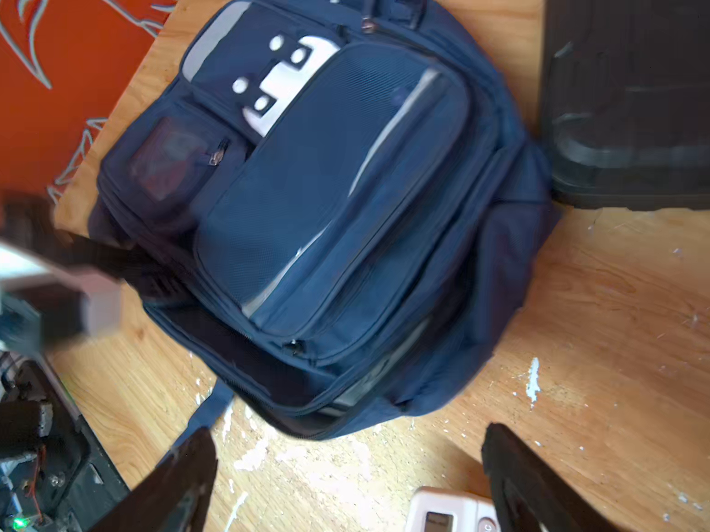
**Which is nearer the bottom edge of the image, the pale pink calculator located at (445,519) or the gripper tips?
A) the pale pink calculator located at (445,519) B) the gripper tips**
A) the pale pink calculator located at (445,519)

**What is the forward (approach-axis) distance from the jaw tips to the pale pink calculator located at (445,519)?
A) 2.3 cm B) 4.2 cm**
B) 4.2 cm

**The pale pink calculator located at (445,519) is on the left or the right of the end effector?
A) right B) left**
A) right

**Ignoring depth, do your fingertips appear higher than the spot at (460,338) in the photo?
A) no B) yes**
A) no

